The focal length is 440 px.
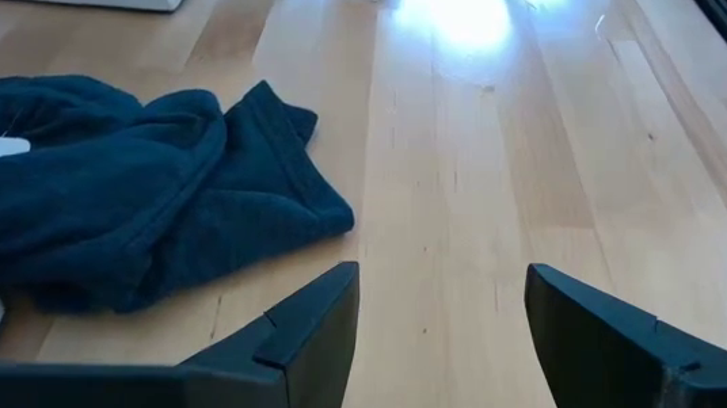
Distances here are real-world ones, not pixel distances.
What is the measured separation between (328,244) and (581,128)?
0.203m

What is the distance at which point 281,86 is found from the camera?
32.4 centimetres

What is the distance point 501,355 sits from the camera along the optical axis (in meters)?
0.208

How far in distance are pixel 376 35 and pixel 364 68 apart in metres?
0.047

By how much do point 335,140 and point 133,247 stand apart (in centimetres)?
14.0

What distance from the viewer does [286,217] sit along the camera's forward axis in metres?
0.234

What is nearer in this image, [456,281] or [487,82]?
[456,281]

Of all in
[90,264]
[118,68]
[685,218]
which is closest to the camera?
[90,264]

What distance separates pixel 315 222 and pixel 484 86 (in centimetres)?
18.3

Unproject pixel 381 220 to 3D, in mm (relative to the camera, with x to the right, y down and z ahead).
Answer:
(11, 9, 254)

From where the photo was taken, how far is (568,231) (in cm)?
25.3

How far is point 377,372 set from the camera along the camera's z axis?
20.3 cm

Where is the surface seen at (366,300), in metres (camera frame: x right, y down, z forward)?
(0.002, 0.049, 0.224)

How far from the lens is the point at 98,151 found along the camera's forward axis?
0.717 feet

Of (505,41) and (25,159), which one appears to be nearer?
(25,159)

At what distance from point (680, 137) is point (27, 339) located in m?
0.413

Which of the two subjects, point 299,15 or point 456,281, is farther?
point 299,15

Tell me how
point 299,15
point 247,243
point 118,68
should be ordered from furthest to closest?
point 299,15
point 118,68
point 247,243

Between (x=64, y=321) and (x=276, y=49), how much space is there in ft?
0.776

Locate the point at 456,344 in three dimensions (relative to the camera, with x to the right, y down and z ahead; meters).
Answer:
(0.046, 0.069, 0.211)

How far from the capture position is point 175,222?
0.702 ft

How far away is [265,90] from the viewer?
0.277 metres

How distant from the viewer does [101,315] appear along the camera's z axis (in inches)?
8.47
